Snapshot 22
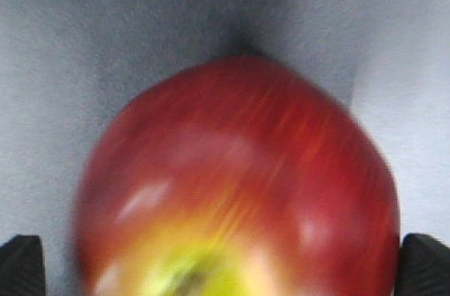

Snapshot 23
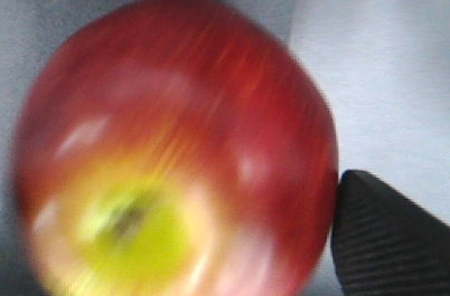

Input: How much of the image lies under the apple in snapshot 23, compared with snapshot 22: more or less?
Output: More
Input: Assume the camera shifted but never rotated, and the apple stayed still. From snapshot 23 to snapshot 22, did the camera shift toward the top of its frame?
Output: Yes
